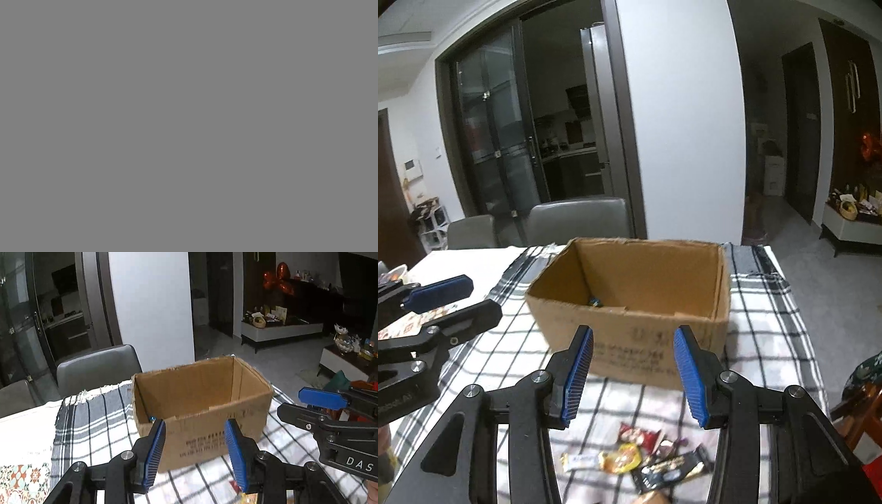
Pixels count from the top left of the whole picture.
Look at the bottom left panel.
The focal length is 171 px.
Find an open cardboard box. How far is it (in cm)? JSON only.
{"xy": [197, 397], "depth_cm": 41.3}
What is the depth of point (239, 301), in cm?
236.4
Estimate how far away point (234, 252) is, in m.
2.027
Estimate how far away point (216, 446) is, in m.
0.302
